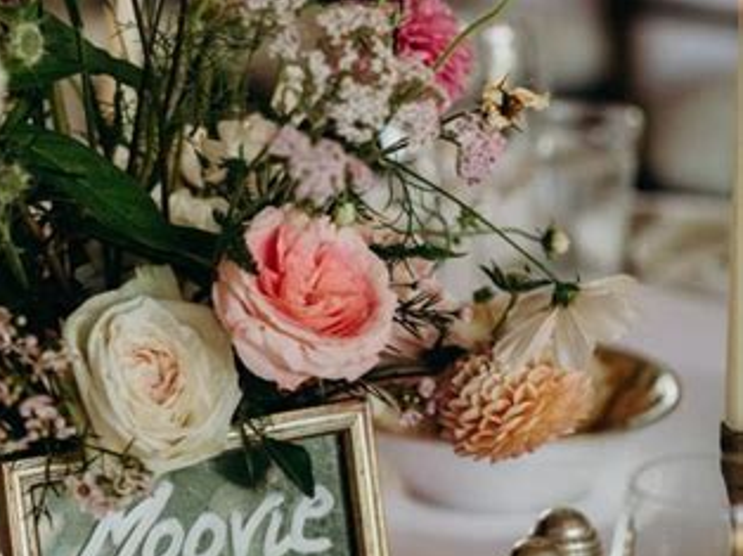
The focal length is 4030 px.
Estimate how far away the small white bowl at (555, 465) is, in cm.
224.2
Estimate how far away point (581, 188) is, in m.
2.716
